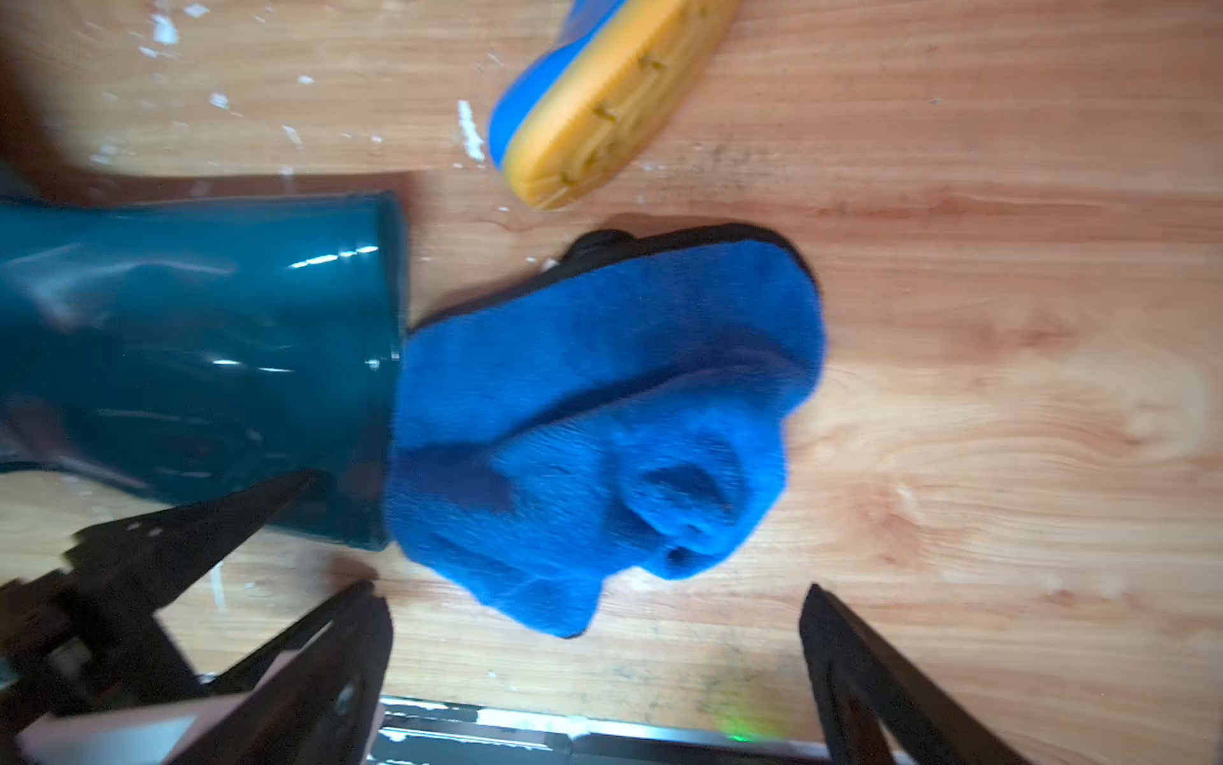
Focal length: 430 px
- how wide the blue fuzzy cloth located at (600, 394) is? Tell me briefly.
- About 145 millimetres.
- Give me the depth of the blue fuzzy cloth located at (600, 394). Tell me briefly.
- Approximately 187 millimetres.
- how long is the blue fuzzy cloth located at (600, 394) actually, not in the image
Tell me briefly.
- About 204 millimetres.
